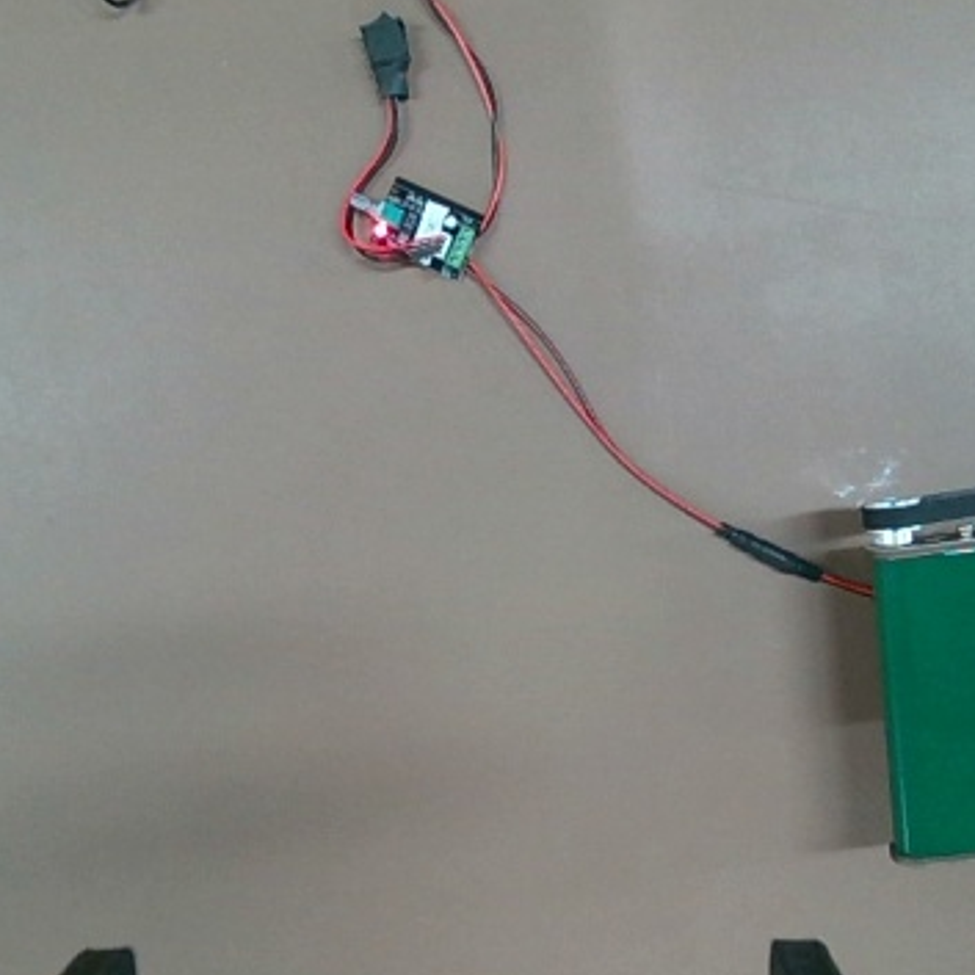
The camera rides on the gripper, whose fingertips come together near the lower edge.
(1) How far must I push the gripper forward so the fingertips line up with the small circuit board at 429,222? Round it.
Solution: Roughly 39 cm
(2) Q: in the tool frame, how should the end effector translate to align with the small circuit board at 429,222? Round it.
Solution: Left: 4 cm, then up: 20 cm
